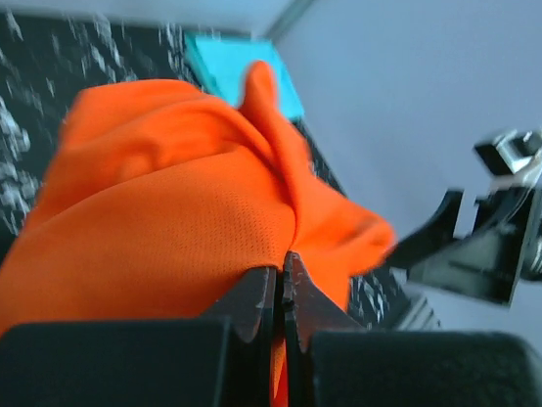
The spot at <459, 55> — depth? Give it in millimetres.
=> Around 709 mm.
Estimate the distance that separates the spot at <441, 260> and the spot at <382, 343>. Give it in millimetres.
=> approx 301 mm
Could you estimate how far the spot at <359, 116> is from the camera? Give it in millimetres.
=> Around 864 mm.
Need to know if the spot at <441, 260> is further from the camera than the spot at <224, 212>. (yes/no)
=> Yes.
The spot at <382, 343> is less than 20 mm from camera, true? (yes/no)
=> No.
If you measured straight from the spot at <224, 212> to the spot at <359, 116> with a ruler, what would you get? Give it in millimetres.
=> It's about 792 mm.
The spot at <502, 193> is how far from the camera? Give it in millimetres.
=> Its depth is about 336 mm.
How far from the camera would you say the spot at <348, 241> is? Give it in millimetres.
=> Its depth is about 165 mm.
